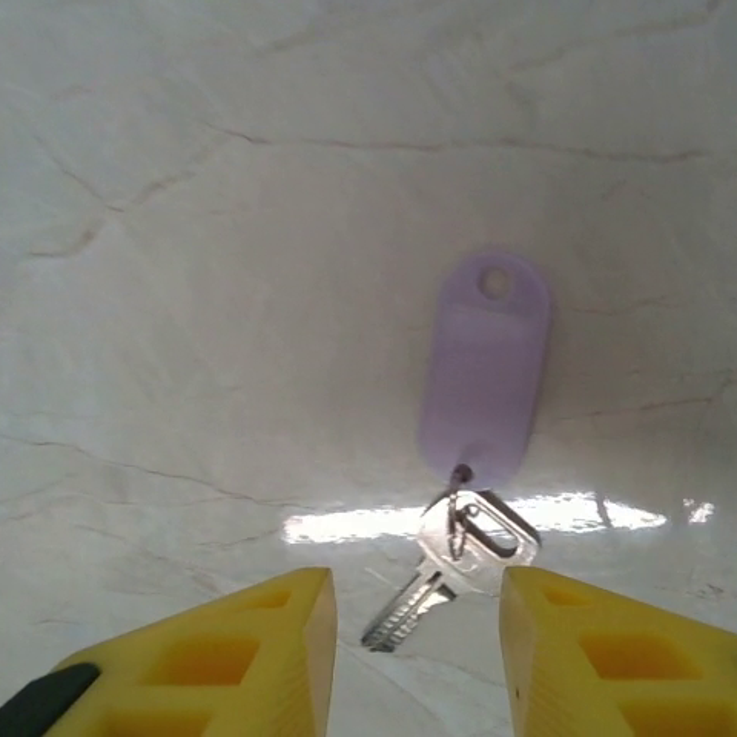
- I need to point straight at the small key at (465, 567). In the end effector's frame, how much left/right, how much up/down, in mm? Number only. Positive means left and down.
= [-11, 24]
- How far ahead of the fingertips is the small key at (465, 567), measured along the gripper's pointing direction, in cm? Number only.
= 3.1
